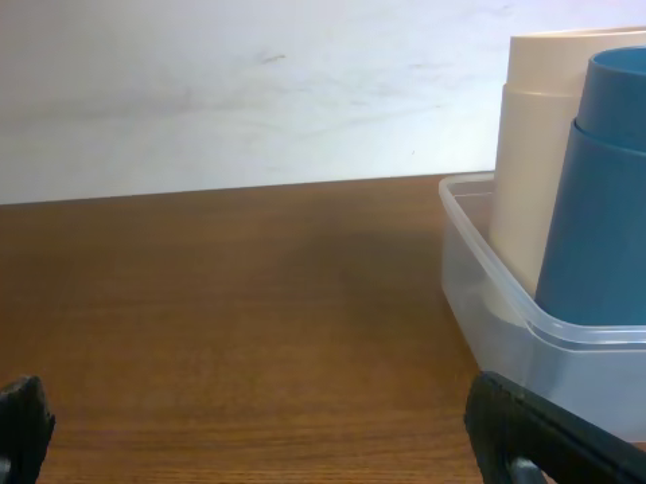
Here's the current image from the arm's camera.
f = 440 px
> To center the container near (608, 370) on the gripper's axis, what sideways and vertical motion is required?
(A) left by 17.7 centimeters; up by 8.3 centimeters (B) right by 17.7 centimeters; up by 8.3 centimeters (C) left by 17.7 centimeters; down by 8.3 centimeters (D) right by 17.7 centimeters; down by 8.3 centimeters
D
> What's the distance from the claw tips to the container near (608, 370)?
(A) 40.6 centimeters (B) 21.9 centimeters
B
